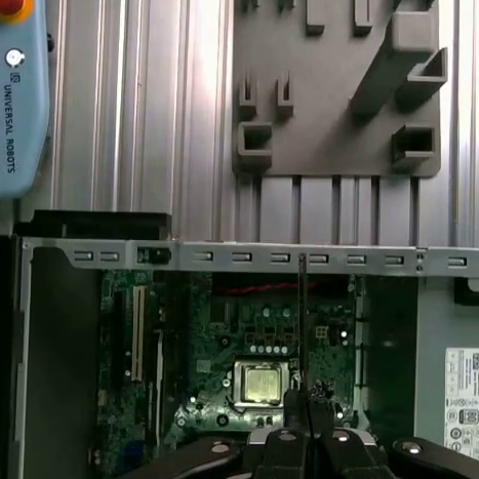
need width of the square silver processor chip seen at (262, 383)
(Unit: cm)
Approx. 5.1 centimetres.

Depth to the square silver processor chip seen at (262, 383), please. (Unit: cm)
Approx. 38.2 centimetres.

